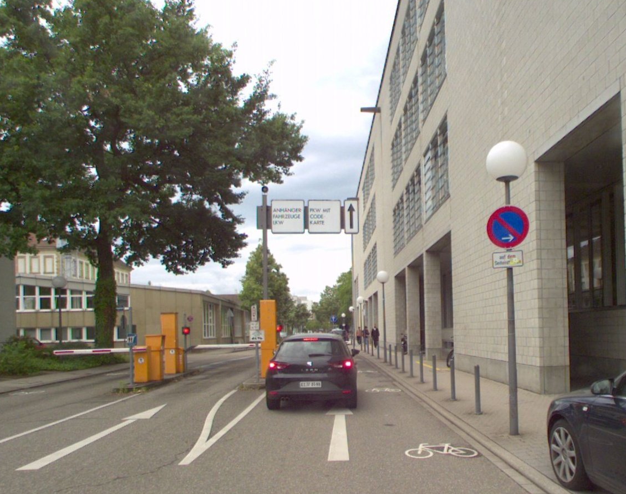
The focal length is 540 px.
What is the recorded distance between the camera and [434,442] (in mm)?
6803

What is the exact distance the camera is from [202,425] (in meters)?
8.48

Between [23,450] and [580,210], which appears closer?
[23,450]

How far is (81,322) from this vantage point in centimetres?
4455

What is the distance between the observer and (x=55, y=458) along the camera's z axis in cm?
656

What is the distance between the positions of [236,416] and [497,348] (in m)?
7.22

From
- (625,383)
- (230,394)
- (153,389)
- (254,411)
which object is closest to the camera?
(625,383)

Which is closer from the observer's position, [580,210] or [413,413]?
[413,413]

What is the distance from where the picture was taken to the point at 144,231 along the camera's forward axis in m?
31.3

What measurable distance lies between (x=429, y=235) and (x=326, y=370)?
14055mm

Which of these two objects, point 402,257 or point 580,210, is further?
point 402,257

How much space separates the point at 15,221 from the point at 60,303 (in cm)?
2876

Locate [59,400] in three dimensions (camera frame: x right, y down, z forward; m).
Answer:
(-5.82, 3.54, 12.68)

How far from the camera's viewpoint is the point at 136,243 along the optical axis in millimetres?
30633

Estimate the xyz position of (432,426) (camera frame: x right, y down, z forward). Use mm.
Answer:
(1853, 2718, 7868)

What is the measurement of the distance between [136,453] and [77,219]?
59.3 feet

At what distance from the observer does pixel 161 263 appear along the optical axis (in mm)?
33077

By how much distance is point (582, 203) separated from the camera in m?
14.5

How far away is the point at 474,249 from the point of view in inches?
610

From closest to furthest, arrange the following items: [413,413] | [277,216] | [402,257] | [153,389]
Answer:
1. [413,413]
2. [153,389]
3. [277,216]
4. [402,257]

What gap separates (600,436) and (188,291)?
42.6 m

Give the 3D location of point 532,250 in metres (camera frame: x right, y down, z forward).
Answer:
(4.65, 0.06, 11.08)

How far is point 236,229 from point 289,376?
771 inches
